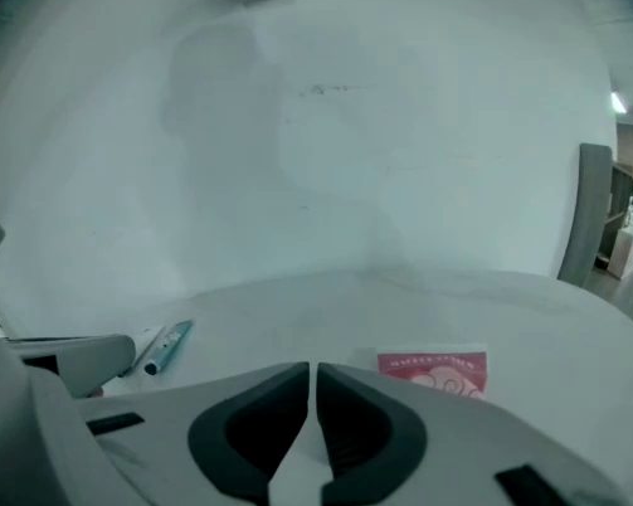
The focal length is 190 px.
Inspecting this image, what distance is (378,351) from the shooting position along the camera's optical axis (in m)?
0.177

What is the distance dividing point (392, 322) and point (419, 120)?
0.339 meters

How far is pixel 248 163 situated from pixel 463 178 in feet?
1.324

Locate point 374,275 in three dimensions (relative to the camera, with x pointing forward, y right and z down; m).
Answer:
(0.323, 0.102, 0.038)

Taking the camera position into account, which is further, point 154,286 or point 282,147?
point 154,286

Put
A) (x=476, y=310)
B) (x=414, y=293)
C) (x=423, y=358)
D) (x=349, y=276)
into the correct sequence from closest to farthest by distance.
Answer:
(x=423, y=358), (x=476, y=310), (x=414, y=293), (x=349, y=276)

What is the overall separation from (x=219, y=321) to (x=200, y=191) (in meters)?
0.226

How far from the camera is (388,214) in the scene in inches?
12.98

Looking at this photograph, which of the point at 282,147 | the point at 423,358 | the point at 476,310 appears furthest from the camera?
the point at 282,147

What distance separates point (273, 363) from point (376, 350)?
0.375 ft

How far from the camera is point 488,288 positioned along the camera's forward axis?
0.219 metres

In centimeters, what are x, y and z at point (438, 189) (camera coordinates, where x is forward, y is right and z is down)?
(31.7, 23.1, -12.4)

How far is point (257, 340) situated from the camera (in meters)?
0.223

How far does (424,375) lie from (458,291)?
0.552 ft

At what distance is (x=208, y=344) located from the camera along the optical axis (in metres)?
0.225

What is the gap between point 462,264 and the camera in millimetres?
365

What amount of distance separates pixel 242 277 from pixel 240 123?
275 mm

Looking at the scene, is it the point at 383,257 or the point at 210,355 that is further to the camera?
the point at 383,257

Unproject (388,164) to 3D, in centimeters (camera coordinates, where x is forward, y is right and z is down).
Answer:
(30.1, 12.3, -15.4)

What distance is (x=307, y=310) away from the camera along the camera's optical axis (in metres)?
0.263

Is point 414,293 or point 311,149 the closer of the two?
point 414,293

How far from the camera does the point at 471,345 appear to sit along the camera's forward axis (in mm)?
149

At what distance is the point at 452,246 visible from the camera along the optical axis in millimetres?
353
